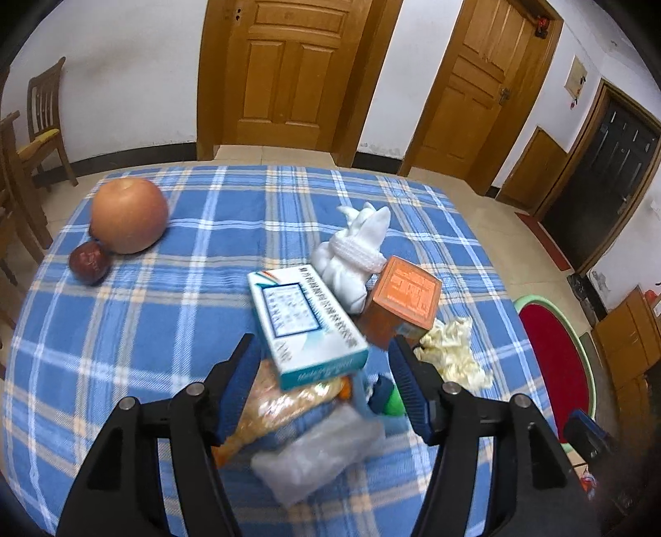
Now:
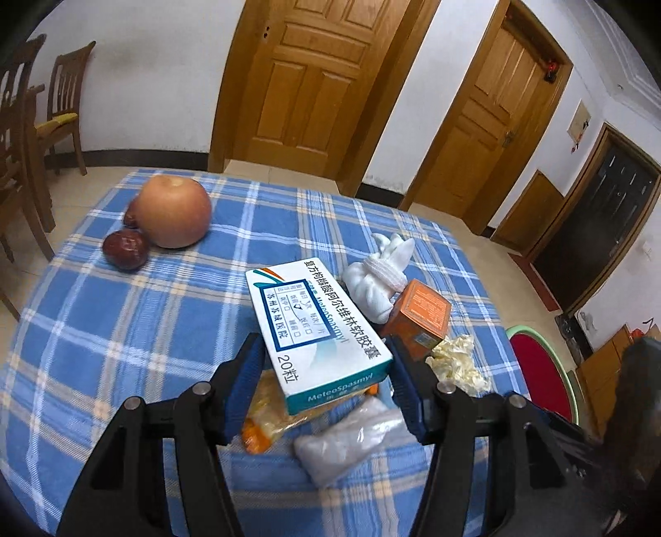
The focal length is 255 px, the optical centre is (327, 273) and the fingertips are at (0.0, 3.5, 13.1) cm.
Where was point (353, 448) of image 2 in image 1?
[316, 466]
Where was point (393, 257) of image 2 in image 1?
[362, 233]
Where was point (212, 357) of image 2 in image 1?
[171, 365]
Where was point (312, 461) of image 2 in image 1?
[272, 479]
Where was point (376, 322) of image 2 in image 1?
[349, 312]
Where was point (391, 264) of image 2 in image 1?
[360, 242]
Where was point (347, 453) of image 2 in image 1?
[310, 471]
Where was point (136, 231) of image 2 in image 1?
[95, 243]
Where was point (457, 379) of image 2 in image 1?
[451, 378]
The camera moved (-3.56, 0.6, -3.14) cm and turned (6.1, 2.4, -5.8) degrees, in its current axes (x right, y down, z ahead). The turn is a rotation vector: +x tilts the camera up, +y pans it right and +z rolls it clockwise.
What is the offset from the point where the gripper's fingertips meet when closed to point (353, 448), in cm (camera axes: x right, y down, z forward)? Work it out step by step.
In image 1: (316, 466)
Lens distortion: too large to triangulate
Depth ≈ 11.9 cm
Right of the camera ≈ 1.5 cm
Down from the camera ≈ 10.0 cm
Offset = (right, down, depth) - fingertips = (1.5, 10.0, 11.9) - (0.0, 3.5, 13.1) = (1.5, 6.5, -1.2) cm
Between the fingers? no
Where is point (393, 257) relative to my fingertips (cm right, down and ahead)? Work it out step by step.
In image 1: (362, 233)
Lens distortion: small
Without the rotation = (362, 233) rotated by (-6.1, -2.4, 5.8) degrees = (353, 264)
Disparity in x = 353 - 393 = -40 px
Pixels from centre = 353 - 327 = 26 px
Depth = (focal length × move right - pixels from centre × move ahead) / disparity = (255 × (-3.56) - 26 × (-3.14)) / (-40) = (-907.8 - (-81.64)) / (-40) = -826.16 / (-40) = 20.7 cm
Right of the camera ≈ 5.5 cm
Down from the camera ≈ -1.3 cm
Offset = (right, down, depth) - fingertips = (5.5, -1.3, 20.7) - (0.0, 3.5, 13.1) = (5.5, -4.8, 7.6) cm
Between the fingers? no
